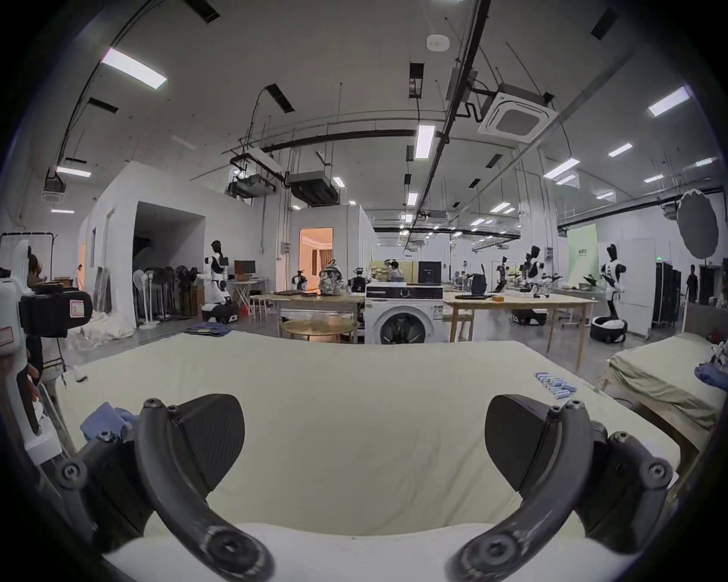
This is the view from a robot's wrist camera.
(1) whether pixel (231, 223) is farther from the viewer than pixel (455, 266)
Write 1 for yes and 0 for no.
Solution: 0
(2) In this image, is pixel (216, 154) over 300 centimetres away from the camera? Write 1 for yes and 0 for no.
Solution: 1
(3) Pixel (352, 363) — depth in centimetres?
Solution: 89 centimetres from the camera.
